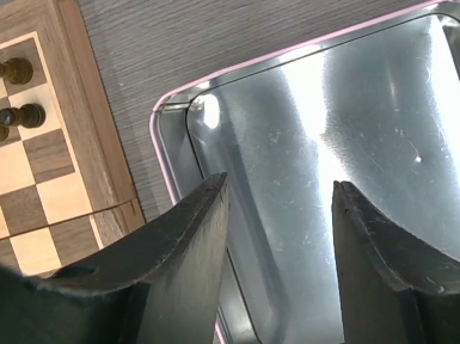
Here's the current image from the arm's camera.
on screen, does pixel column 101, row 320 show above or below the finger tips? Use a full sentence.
Pixel column 101, row 320 appears below the finger tips in the shot.
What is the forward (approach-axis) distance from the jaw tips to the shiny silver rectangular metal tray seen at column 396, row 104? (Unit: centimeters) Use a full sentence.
The remaining forward travel before the fingers are even with the shiny silver rectangular metal tray seen at column 396, row 104 is 11.1 cm.
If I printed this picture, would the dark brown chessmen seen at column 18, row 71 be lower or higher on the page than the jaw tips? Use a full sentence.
The dark brown chessmen seen at column 18, row 71 is higher in the picture.
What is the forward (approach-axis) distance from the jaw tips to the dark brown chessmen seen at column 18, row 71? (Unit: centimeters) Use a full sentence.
The remaining forward travel before the fingers are even with the dark brown chessmen seen at column 18, row 71 is 13.3 cm.
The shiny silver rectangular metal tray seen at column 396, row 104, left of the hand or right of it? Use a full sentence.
To line up with the shiny silver rectangular metal tray seen at column 396, row 104, the gripper must shift right.
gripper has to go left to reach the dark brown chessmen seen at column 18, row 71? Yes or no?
Yes
